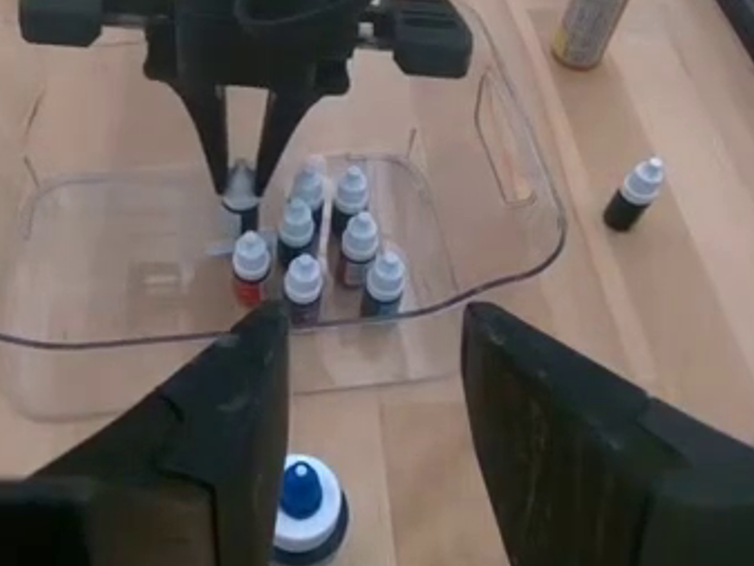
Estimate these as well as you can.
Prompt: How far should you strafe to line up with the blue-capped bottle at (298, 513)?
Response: 0.012 meters left

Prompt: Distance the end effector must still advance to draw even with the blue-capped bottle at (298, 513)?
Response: approximately 0.090 meters

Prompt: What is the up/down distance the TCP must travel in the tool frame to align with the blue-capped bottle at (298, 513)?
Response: 0.109 meters down

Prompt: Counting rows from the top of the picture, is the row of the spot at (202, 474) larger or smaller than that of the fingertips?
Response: larger

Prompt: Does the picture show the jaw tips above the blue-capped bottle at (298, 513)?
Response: yes

